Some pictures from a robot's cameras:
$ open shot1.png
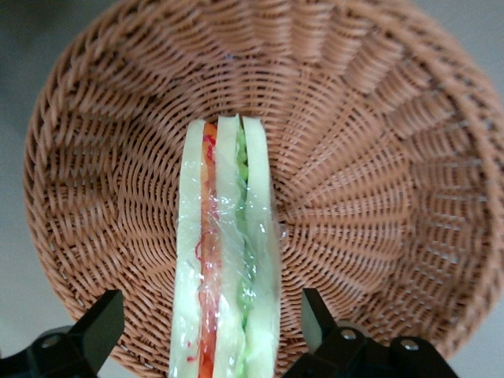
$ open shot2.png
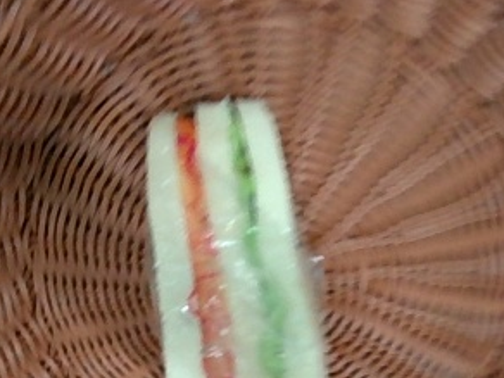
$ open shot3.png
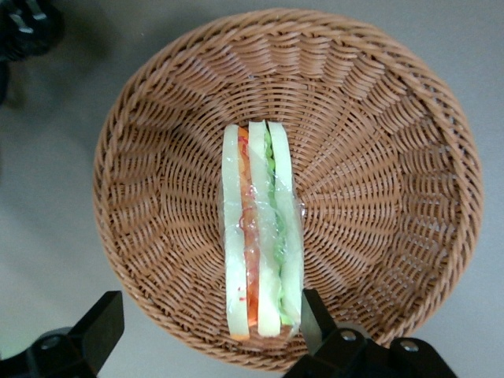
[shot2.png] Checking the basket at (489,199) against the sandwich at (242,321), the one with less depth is the sandwich.
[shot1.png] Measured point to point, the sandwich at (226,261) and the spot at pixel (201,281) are 0.6 inches apart.
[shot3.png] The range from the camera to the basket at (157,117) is 9.5 inches.
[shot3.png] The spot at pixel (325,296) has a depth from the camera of 11.7 inches.
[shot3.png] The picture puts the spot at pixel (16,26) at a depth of 9.0 inches.
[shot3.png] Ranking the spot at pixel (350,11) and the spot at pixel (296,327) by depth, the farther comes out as the spot at pixel (350,11).
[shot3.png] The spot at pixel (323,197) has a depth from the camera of 10.4 inches.
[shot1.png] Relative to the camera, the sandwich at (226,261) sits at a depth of 5.6 inches.
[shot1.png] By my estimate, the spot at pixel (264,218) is 6.0 inches from the camera.
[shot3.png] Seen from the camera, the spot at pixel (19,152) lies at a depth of 11.7 inches.
